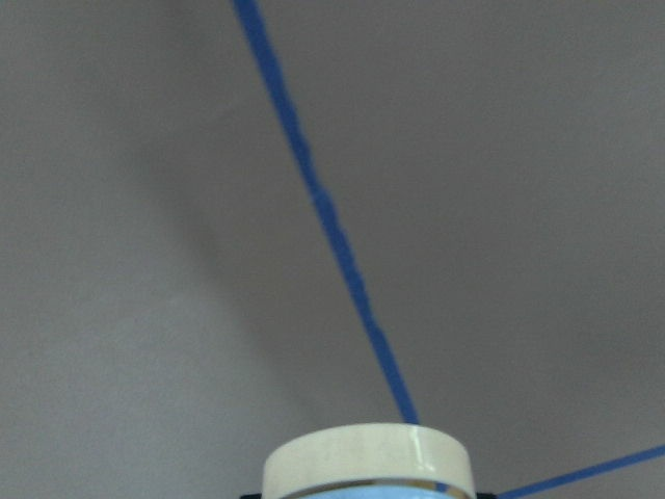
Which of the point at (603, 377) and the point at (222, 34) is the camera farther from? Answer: the point at (603, 377)
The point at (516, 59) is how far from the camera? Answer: 22.5 cm
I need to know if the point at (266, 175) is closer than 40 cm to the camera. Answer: yes
